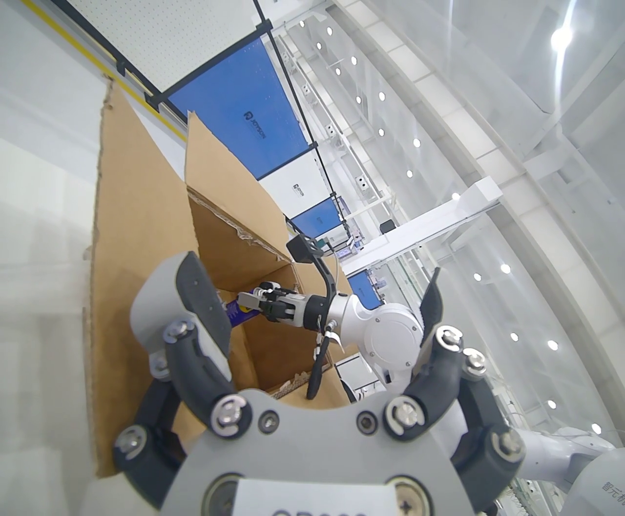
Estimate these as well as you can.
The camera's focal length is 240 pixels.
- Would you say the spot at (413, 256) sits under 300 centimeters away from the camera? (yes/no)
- No
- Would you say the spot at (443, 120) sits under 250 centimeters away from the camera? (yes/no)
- No
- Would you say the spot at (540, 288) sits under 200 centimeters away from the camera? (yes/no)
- No
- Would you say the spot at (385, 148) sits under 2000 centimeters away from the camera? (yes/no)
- Yes
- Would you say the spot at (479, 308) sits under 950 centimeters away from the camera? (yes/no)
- Yes
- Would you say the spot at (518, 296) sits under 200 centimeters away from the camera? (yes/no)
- No
